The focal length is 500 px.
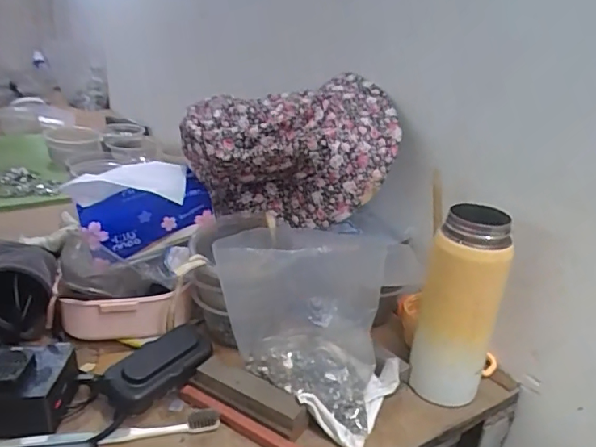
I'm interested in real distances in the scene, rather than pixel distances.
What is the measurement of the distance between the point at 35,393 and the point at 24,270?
0.15 meters

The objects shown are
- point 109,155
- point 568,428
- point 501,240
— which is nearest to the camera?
point 501,240

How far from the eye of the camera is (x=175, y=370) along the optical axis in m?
0.47

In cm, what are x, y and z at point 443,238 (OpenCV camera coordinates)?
(13.0, 1.3, 44.3)

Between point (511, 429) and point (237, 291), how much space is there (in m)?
0.33

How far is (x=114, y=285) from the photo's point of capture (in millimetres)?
543

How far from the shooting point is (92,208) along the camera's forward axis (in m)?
0.55

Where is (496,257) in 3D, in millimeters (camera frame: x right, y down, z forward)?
(169, 29, 424)

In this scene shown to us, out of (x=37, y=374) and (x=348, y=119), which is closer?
(x=37, y=374)

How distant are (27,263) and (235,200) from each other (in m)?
0.24

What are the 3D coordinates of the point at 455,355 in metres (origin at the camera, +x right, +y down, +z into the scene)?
(0.151, 0.127, 0.479)

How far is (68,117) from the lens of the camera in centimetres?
147.8

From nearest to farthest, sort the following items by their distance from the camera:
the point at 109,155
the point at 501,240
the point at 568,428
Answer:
the point at 501,240 → the point at 568,428 → the point at 109,155

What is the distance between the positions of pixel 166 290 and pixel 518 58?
48.0 centimetres

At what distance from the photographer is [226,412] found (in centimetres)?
45.7

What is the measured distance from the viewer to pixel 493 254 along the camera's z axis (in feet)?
1.39

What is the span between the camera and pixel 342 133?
1.785 feet

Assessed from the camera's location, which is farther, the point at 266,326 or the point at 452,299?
the point at 266,326

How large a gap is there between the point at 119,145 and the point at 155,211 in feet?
2.05

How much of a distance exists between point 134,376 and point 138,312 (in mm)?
99

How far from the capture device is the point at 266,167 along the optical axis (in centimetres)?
53.7

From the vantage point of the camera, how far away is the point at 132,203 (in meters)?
0.55

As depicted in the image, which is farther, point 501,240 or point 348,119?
point 348,119
